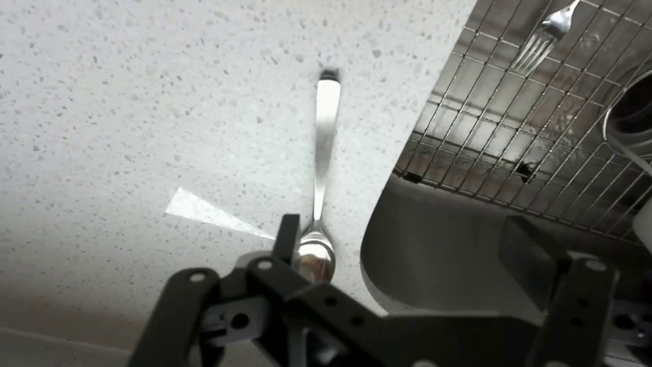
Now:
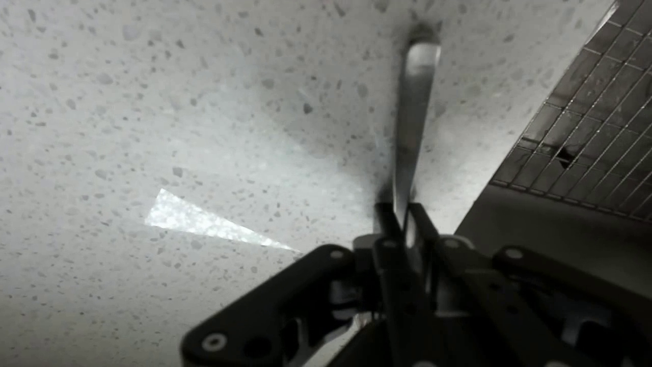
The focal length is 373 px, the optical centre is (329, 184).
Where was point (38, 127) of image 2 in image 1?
[92, 125]
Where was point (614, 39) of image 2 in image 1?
[555, 72]
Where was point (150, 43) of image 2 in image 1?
[161, 76]
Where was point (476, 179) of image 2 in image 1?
[379, 173]
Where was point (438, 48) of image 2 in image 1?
[338, 84]
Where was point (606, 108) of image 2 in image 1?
[557, 131]
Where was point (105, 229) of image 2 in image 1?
[128, 196]
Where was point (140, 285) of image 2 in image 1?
[149, 240]
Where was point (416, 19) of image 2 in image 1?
[322, 66]
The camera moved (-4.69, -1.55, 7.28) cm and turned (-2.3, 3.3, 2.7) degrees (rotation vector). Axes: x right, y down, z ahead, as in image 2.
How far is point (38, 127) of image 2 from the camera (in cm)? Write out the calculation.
Match in image 1: (92, 125)
Lens distortion: small
Without the rotation = (92, 125) rotated by (2.3, -3.3, -2.7) degrees = (56, 119)
Shift in x = 56 − 38 = 18 px
Pixels from centre = 56 − 329 = -273 px
Depth = (focal length × move right − pixels from centre × move ahead) / shift = (373 × (-4.69) − (-273) × 7.28) / 18 = (-1749.37 − (-1987.44)) / 18 = 238.07 / 18 = 13.2 cm
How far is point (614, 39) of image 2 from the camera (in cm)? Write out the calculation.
Match in image 1: (555, 72)
Lens distortion: small
Without the rotation = (555, 72) rotated by (2.3, -3.3, -2.7) degrees = (524, 49)
Shift in x = 524 − 614 = -90 px
Pixels from centre = 524 − 329 = 195 px
Depth = (focal length × move right − pixels from centre × move ahead) / shift = (373 × (-4.69) − 195 × 7.28) / (-90) = (-1749.37 − 1419.6) / (-90) = -3168.97 / (-90) = 35.2 cm
